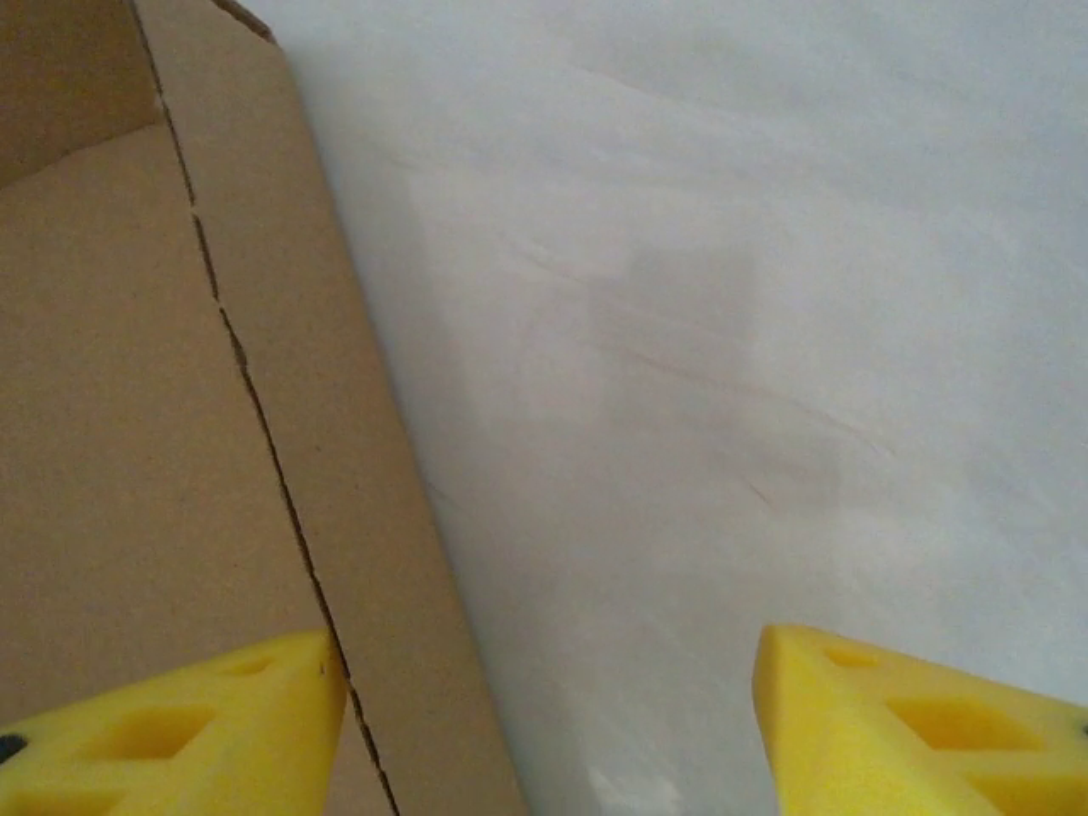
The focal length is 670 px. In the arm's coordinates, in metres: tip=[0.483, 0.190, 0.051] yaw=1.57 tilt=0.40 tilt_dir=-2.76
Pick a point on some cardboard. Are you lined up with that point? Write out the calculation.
Cardboard: at (153, 425)
Spot straight below the gripper: (574, 579)
Gap right in the image ~ -0.085 m
Gap up in the image ~ 0.029 m
Image right, in the arm's axes = (cos(yaw), sin(yaw)) = (cos(1.57), sin(1.57)) = (0.001, 1.000)
Image up, in the arm's axes = (-sin(yaw), cos(yaw)) = (-1.000, 0.001)
Move = gap right * image right + gap up * image up = -0.085 * (0.001, 1.000) + 0.029 * (-1.000, 0.001) = (-0.029, -0.085) m
Target = tip + move = (0.483, 0.190) + (-0.029, -0.085) = (0.454, 0.105) m
Distance to move = sqrt((-0.029)**2 + (-0.085)**2) = 0.090 m
Lined up (within 0.02 m)? 0.090 >= 0.02, so no
